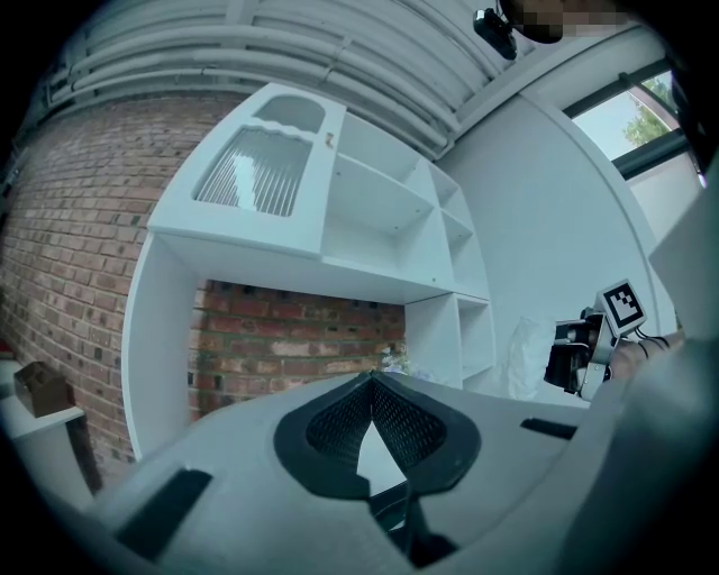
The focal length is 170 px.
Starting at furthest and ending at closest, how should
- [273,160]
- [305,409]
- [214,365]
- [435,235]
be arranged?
[435,235], [214,365], [273,160], [305,409]

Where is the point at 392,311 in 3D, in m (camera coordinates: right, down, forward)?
(0.124, 0.103, 0.711)

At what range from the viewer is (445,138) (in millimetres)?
988

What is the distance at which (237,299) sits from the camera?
1.454 ft

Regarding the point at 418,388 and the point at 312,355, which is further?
the point at 312,355

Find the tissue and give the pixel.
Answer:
[526, 355]

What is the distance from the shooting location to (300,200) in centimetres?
27.3

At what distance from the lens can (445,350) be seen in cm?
46.3

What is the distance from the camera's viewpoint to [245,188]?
0.232 metres

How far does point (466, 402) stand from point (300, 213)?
0.312 m

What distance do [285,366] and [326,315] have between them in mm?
211

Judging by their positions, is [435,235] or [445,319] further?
[435,235]

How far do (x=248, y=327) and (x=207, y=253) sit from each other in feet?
0.926

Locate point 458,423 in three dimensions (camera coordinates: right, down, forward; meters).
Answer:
(0.036, 0.052, 0.049)

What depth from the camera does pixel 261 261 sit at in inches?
10.88

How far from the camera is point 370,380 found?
0.321ft

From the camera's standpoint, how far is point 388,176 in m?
0.453

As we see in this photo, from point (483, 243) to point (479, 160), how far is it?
2.251 feet
